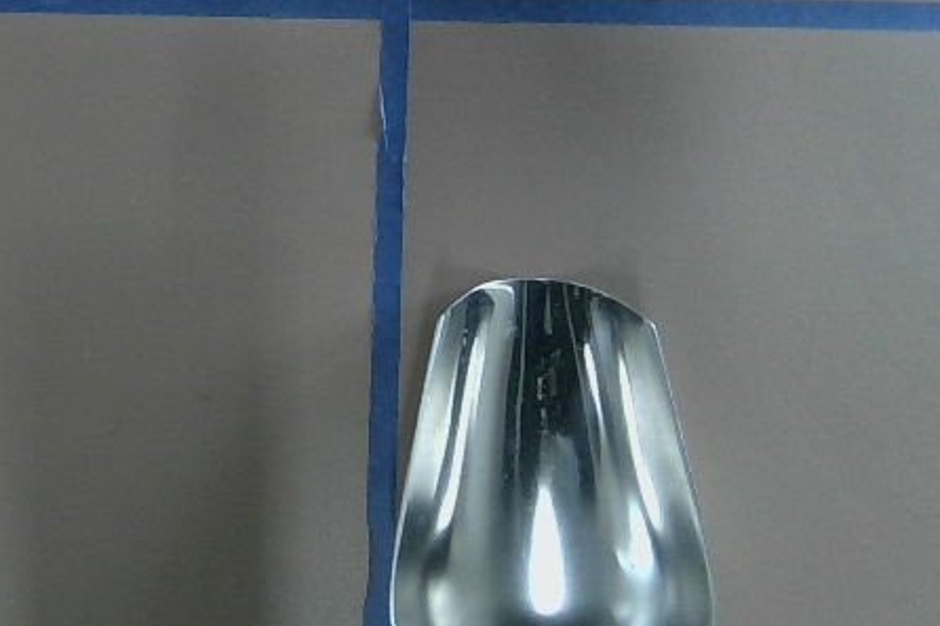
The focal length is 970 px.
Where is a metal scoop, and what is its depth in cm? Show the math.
Location: (551, 517)
Opposite edges: (401, 502), (696, 502)
Apparent span = 696 - 401 = 295 px
True span ≈ 9.6 cm
Depth = focal length · true span / apparent span = 970 · 9.6 / 295 = 31.6 cm
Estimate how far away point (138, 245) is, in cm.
33.9
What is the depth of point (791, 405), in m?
0.332
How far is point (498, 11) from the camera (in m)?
0.338
